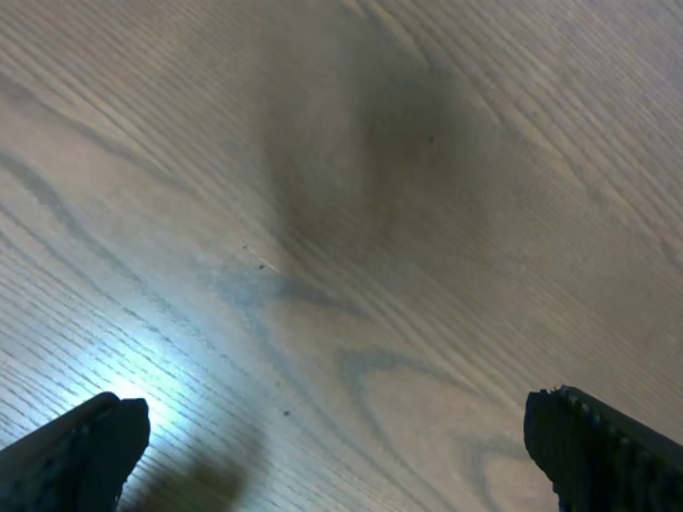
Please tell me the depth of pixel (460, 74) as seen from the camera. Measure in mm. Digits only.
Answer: 353
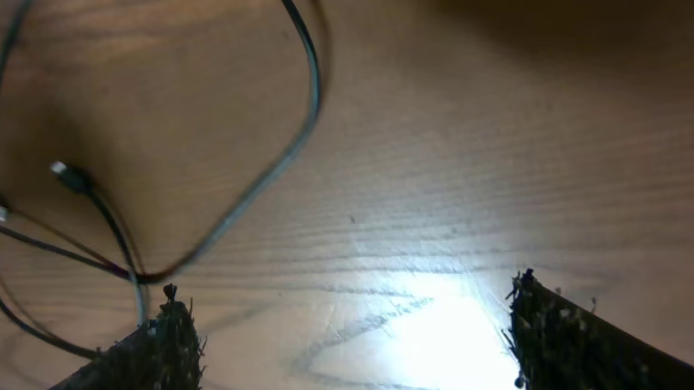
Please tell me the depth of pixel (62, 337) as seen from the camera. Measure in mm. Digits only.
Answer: 324
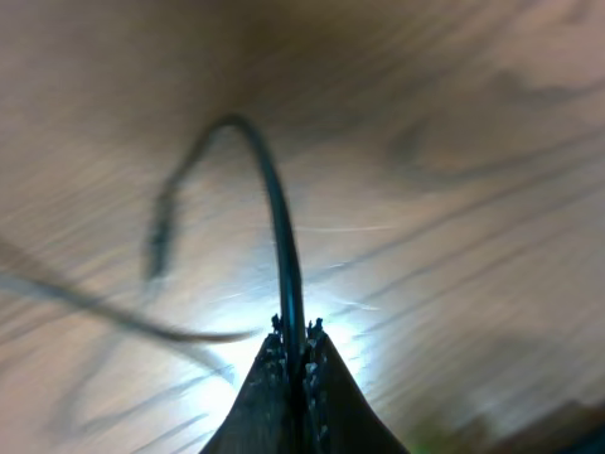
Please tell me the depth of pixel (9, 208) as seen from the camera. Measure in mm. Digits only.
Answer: 213
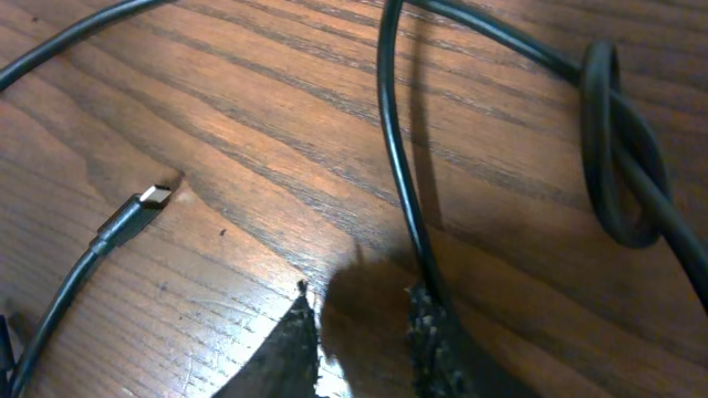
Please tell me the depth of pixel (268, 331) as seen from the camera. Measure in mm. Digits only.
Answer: 108
